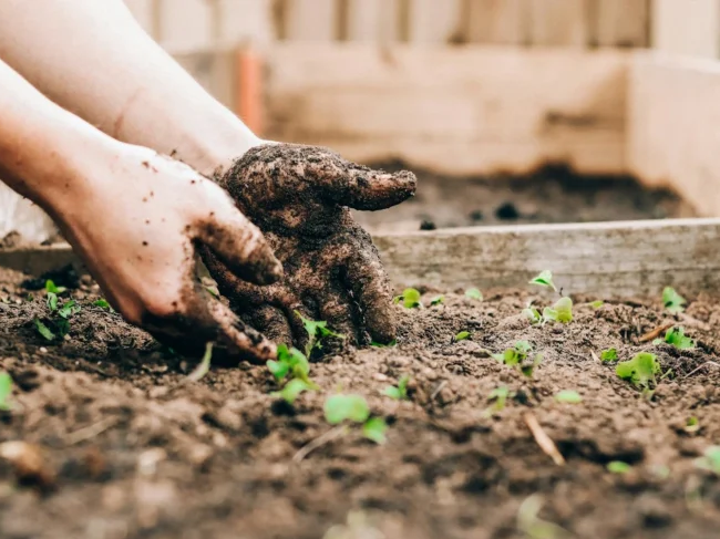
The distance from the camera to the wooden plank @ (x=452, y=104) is 3.3 m.
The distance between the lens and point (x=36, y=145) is 1.5 m.
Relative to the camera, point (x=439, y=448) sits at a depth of 1.3 m.
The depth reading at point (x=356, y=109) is 3.3 m.
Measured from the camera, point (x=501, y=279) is 2.0 m away.
